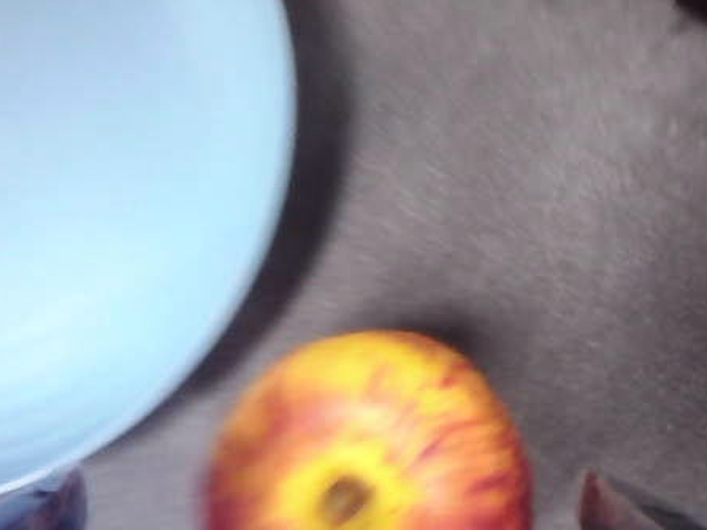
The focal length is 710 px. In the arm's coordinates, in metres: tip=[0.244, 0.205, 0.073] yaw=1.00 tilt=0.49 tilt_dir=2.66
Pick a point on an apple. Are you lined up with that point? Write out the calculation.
Apple: at (368, 518)
Going straight down, the gripper lands at: (337, 487)
Gap right in the picture ~ 0.006 m
Gap up in the picture ~ -0.006 m
Picture right, in the arm's axes = (cos(yaw), sin(yaw)) = (cos(1.00), sin(1.00)) = (0.540, 0.841)
Picture up, in the arm's axes = (-sin(yaw), cos(yaw)) = (-0.841, 0.540)
Move = gap right * picture right + gap up * picture up = 0.006 * (0.540, 0.841) + (-0.006) * (-0.841, 0.540) = (0.008, 0.002) m
New position = tip + move = (0.244, 0.205) + (0.008, 0.002) = (0.252, 0.207) m
Length of the move = sqrt(0.008**2 + 0.002**2) = 0.008 m
Lined up (within 0.02 m)? 0.008 < 0.02, so yes
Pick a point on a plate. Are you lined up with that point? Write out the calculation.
Plate: at (56, 149)
Going straight down, the gripper lands at: (337, 487)
Gap right in the picture ~ -0.082 m
Gap up in the picture ~ 0.089 m
Picture right, in the arm's axes = (cos(yaw), sin(yaw)) = (cos(1.00), sin(1.00)) = (0.540, 0.841)
Picture up, in the arm's axes = (-sin(yaw), cos(yaw)) = (-0.841, 0.540)
Move = gap right * picture right + gap up * picture up = -0.082 * (0.540, 0.841) + 0.089 * (-0.841, 0.540) = (-0.119, -0.021) m
New position = tip + move = (0.244, 0.205) + (-0.119, -0.021) = (0.125, 0.184) m
Length of the move = sqrt((-0.119)**2 + (-0.021)**2) = 0.121 m
Lined up (within 0.02 m)? 0.121 >= 0.02, so no
